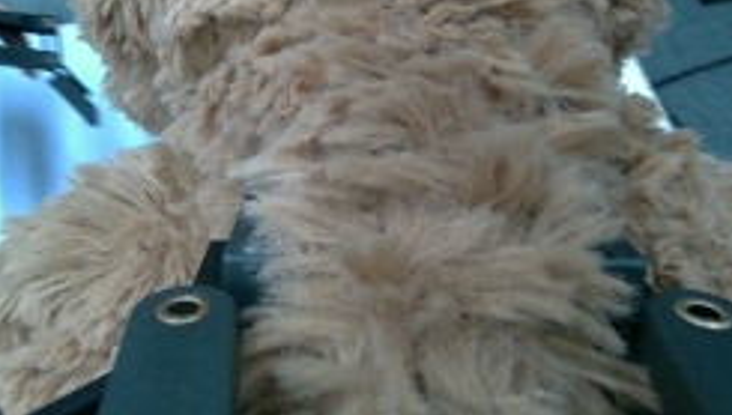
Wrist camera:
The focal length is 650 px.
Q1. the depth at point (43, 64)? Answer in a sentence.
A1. From where the picture was taken, point (43, 64) is about 15.2 inches away.

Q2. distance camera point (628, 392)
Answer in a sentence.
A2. From the lens, point (628, 392) is about 2.9 inches away.

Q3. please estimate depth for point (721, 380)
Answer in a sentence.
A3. The estimated depth of point (721, 380) from the camera is 2.5 inches.

